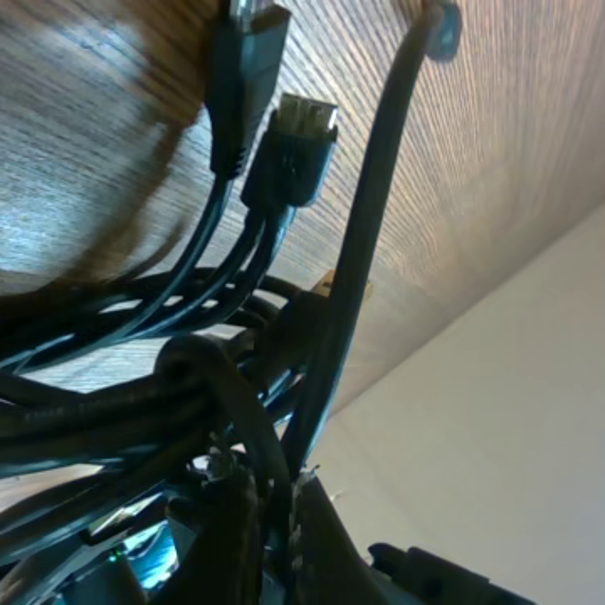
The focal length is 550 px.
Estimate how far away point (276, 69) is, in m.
0.133
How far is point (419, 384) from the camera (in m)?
0.897
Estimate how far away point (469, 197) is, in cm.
35.9
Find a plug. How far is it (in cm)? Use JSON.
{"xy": [249, 31], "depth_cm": 12.0}
